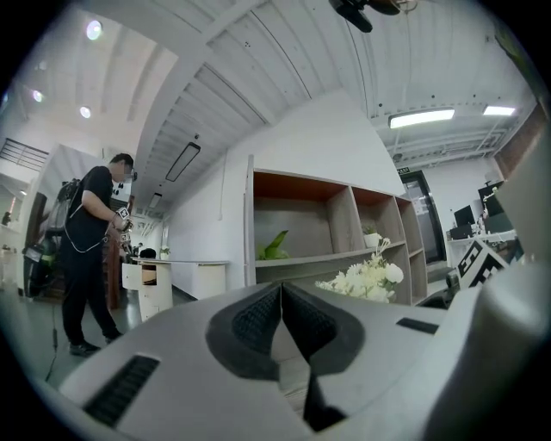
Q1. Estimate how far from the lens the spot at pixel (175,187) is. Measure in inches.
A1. ~114.0 inches

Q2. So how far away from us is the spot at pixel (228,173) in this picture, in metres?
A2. ~1.828 metres

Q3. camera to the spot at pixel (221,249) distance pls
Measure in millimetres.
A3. ~1538 millimetres

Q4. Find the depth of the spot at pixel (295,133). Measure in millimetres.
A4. ~1257 millimetres

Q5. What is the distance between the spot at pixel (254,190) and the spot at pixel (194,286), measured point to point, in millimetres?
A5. ~2403 millimetres

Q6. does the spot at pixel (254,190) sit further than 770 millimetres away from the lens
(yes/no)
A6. no

